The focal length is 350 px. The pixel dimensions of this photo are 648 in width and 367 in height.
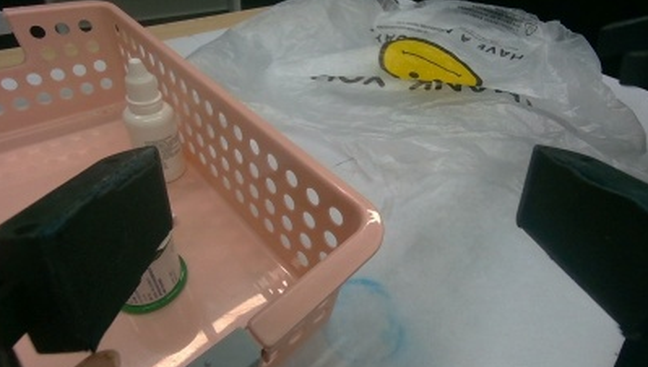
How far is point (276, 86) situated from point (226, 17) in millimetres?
226

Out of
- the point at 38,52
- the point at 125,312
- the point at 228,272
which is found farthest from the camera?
the point at 38,52

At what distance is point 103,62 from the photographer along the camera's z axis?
0.941 ft

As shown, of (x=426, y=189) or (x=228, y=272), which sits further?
(x=426, y=189)

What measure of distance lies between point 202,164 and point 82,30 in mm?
149

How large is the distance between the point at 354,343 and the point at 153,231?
14.0cm

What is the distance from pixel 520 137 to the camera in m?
0.338

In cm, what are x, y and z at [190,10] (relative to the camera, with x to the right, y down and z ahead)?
(-62.5, -81.2, 164.3)

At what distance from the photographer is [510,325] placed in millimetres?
200

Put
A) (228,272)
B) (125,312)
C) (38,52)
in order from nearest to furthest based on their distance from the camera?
(125,312) < (228,272) < (38,52)

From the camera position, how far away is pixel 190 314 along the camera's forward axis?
7.30 inches

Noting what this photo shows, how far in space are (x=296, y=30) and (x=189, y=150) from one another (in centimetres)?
23.6

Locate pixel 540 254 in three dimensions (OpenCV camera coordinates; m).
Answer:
(0.148, 0.048, 0.239)

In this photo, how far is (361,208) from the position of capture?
14.2 centimetres

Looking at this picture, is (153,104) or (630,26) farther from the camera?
(630,26)

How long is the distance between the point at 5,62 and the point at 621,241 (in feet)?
1.706

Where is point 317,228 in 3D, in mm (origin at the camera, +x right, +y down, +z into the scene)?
(-3, 21, 169)

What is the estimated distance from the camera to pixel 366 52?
1.359 feet

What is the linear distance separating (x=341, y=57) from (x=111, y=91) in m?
0.239

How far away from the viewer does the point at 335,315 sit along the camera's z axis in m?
0.195

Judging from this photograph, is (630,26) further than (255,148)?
Yes

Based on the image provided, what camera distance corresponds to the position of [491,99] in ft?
1.211

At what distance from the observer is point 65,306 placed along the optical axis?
0.056m
